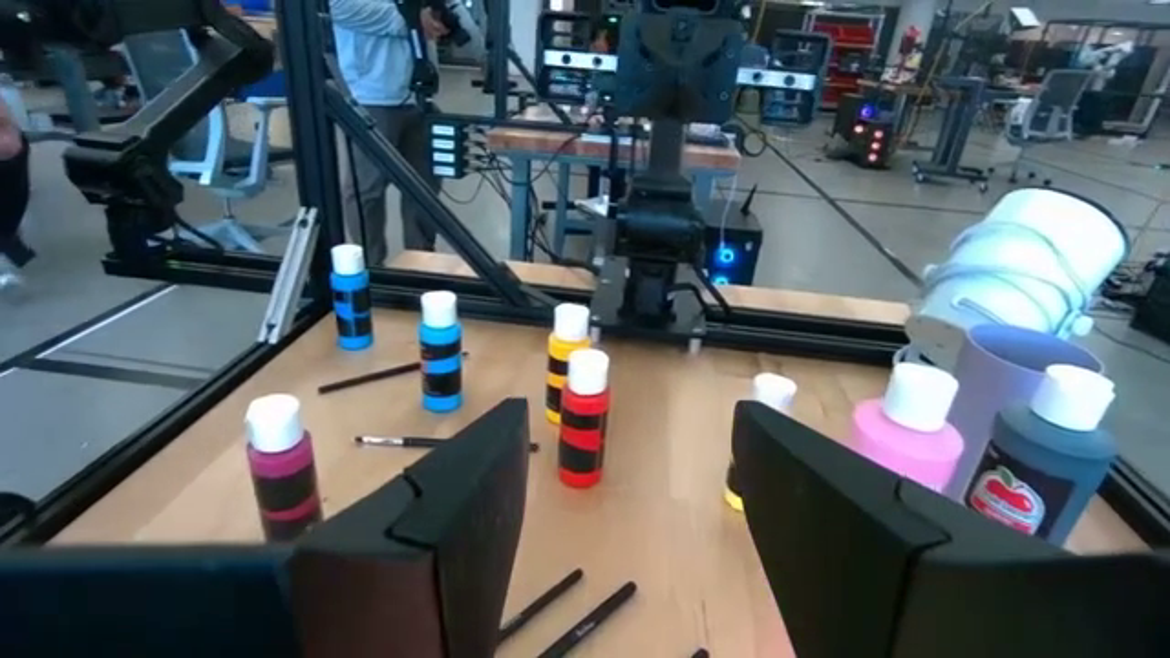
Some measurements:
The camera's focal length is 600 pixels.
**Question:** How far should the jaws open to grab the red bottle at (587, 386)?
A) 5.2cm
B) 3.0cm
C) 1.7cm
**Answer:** B

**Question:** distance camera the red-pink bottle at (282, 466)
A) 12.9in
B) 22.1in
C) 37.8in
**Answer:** A

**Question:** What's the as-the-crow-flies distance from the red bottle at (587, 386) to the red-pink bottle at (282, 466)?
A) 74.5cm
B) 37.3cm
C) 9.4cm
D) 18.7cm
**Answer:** D

